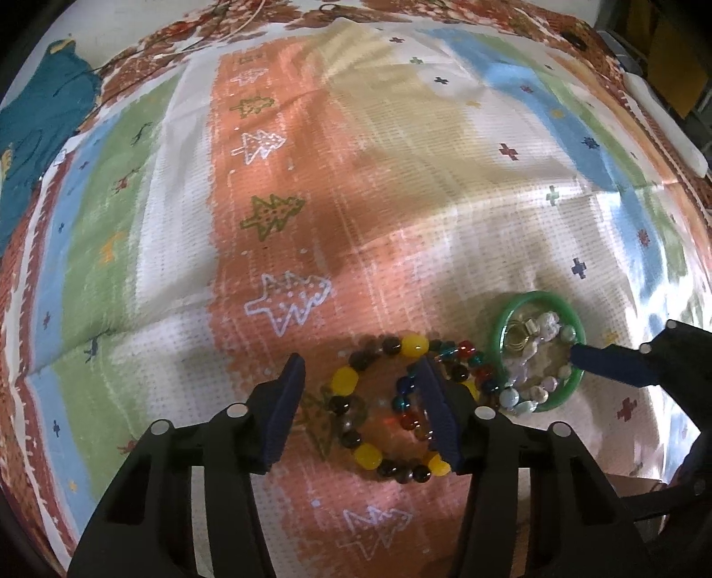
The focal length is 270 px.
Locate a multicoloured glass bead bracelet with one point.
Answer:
(466, 348)

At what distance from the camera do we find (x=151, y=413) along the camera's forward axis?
4.45 inches

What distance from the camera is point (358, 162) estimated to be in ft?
0.557

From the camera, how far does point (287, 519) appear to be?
101 mm

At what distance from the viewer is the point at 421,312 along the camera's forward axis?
0.143 m

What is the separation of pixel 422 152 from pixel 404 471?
19.9cm

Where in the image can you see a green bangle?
(512, 311)

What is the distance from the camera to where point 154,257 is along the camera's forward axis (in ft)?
0.481

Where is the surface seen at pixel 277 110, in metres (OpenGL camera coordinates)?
(-0.073, 0.161, -0.193)

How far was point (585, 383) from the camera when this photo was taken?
127mm

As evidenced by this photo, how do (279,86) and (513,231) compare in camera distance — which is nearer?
(513,231)

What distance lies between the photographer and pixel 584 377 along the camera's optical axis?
0.128 m

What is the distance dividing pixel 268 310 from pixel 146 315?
8.6cm

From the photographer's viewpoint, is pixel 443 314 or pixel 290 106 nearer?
pixel 443 314

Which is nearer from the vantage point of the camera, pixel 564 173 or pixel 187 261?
pixel 187 261

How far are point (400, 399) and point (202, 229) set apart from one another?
6.25 inches

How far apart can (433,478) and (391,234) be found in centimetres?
13.1

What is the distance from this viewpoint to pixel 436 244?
0.474ft

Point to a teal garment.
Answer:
[36, 125]

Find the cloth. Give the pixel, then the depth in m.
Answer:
(401, 178), 0.162 m

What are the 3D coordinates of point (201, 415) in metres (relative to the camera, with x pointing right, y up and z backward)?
(-0.085, -0.065, -0.117)
